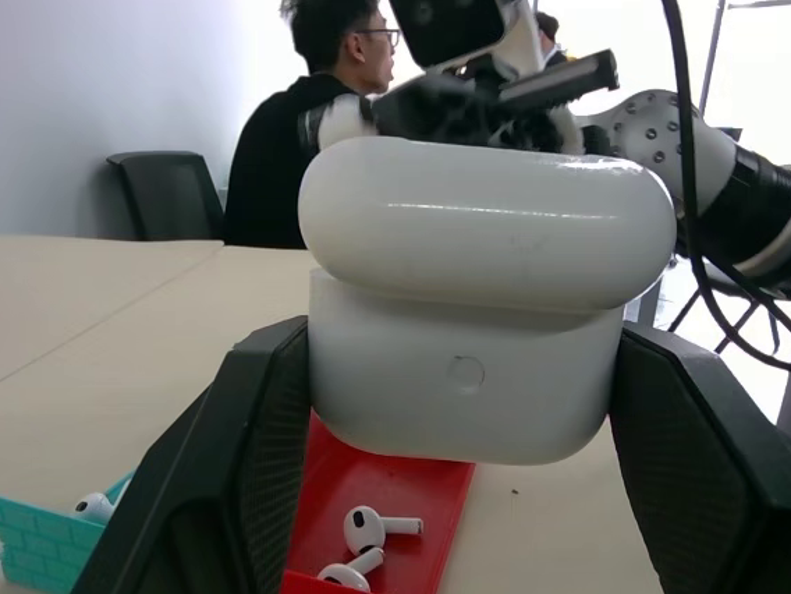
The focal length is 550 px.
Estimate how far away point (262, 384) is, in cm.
7.3
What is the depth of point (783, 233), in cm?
27.2
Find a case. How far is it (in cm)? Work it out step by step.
Pixel: (483, 300)
Edge pixels: (464, 461), (493, 150)
Size in pixels = sqrt((493 - 464)^2 + (461 - 150)^2) = 312 px
Physical size ≈ 4.9 cm
Depth = focal length * physical size / size in pixels = 550 * 4.9 / 312 = 8.6 cm
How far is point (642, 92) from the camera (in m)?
0.268
